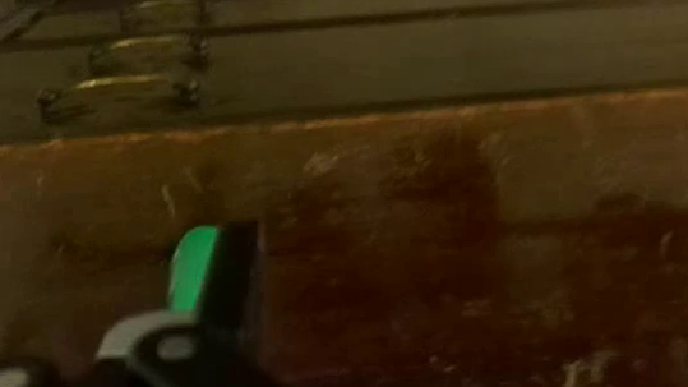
> Which is the more faraway one, the spot at column 322, row 148 or the spot at column 192, row 47?
the spot at column 192, row 47
> I need to know: is the spot at column 124, row 272 over 80 centimeters from the camera? Reply YES or NO.
NO
> Give me the depth of the spot at column 423, row 104.
36.9 centimeters
